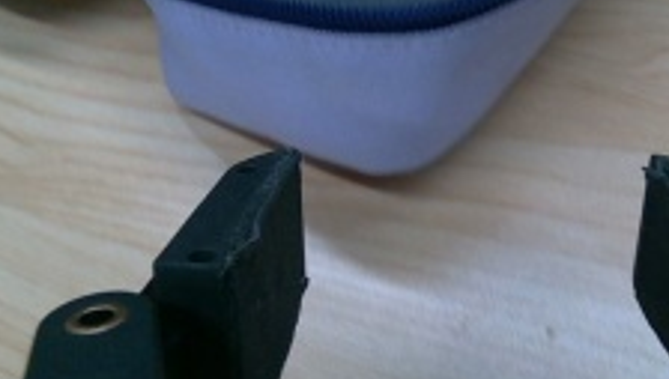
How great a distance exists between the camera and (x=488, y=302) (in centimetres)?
14.5

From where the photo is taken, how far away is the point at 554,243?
0.151 m

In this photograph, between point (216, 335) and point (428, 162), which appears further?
point (428, 162)

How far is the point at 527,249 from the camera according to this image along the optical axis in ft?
0.495

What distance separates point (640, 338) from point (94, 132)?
0.503 feet

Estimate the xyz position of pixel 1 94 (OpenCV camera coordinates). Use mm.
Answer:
(-98, -29, 206)

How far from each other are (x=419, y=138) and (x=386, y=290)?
37mm

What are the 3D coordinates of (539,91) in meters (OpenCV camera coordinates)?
(0.058, -0.028, 0.178)

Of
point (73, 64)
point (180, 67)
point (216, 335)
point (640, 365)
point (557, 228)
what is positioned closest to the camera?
point (216, 335)

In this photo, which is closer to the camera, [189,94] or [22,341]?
[22,341]

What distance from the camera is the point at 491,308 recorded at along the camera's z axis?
14.4cm

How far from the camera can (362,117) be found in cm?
15.3

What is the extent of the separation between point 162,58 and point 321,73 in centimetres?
6.1

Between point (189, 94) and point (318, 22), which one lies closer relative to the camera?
point (318, 22)

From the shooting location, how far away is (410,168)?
0.164m

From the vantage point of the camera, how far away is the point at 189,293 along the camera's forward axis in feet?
0.229

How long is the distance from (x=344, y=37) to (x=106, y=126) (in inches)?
3.42

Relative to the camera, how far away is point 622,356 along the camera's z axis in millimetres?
133

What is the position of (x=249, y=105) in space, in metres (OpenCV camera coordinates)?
(-0.021, -0.021, 0.168)

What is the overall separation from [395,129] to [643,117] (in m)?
0.071

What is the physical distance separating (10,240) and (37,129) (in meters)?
0.036

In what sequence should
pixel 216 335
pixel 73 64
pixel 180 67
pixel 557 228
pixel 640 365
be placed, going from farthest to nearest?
pixel 73 64, pixel 180 67, pixel 557 228, pixel 640 365, pixel 216 335

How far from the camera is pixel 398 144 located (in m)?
0.157
